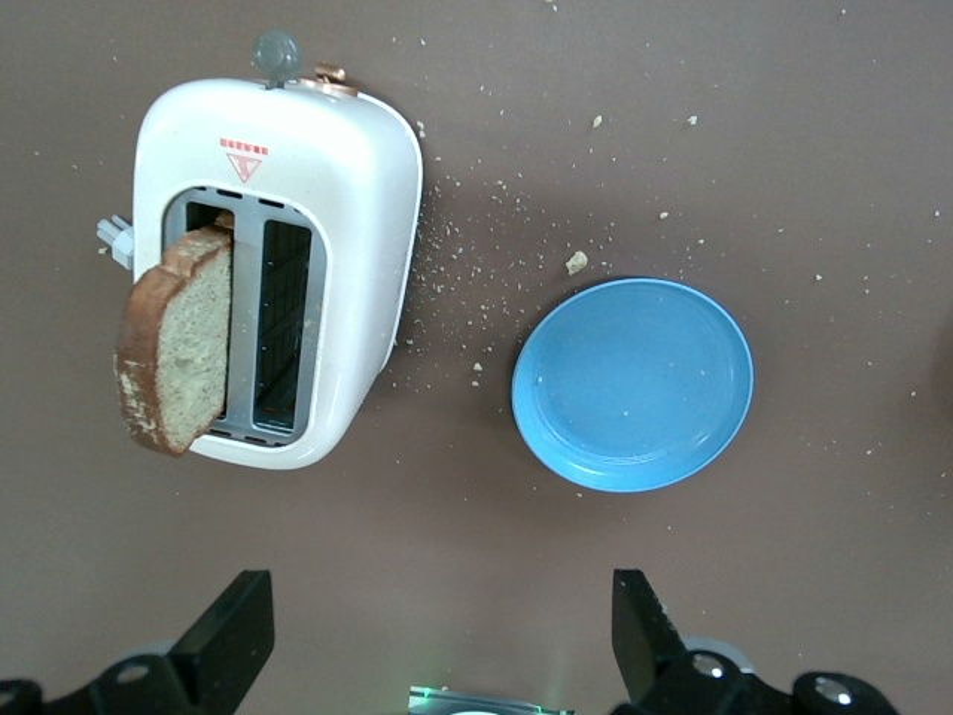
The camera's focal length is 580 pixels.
Relative to the camera, is the toaster closer or farther than the blue plate near 633,380?
closer
To get to the toaster, does the slice need to travel up or down in the frame?
up
In camera-relative terms, what left/right, up/down and forward/back movement carries the blue plate near 633,380 to the position of the slice near 173,335? (Unit: centimeters)
left by 28, then up by 3, then back by 23
